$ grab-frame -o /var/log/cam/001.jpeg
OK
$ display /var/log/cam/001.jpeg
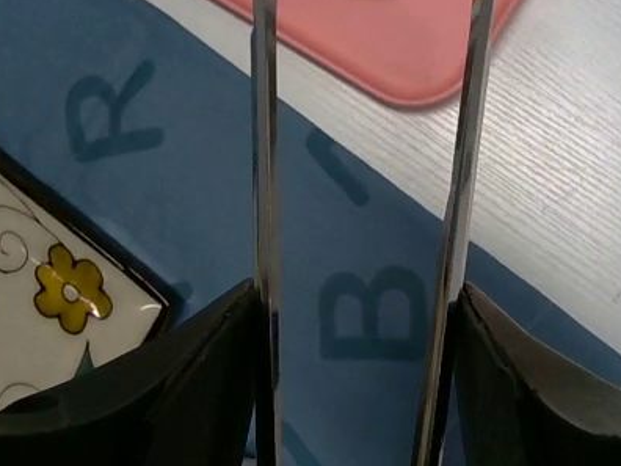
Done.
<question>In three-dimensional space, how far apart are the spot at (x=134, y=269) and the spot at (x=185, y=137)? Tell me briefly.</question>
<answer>Looks like 7.2 cm.</answer>
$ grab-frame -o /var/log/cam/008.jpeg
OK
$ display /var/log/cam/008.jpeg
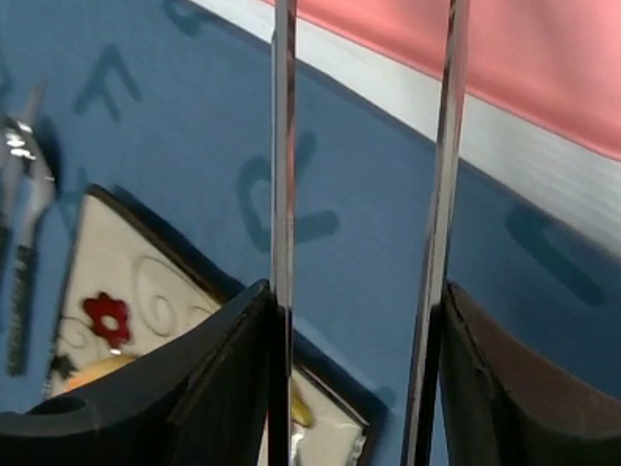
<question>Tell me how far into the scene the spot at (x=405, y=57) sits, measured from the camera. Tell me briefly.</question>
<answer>Approximately 22.8 cm.</answer>
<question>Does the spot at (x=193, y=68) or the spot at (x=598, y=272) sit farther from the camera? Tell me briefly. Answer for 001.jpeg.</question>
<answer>The farther one is the spot at (x=193, y=68).</answer>
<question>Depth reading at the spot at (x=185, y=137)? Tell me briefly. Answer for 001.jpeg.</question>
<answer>32.7 cm, roughly.</answer>
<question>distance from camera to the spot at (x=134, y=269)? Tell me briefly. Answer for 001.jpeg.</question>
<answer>Somewhere near 32.5 cm.</answer>
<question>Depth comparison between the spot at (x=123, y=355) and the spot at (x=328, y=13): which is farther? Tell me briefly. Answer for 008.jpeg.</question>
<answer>The spot at (x=123, y=355) lies farther out.</answer>
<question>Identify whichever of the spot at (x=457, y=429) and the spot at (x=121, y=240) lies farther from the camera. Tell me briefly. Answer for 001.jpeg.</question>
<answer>The farther one is the spot at (x=121, y=240).</answer>
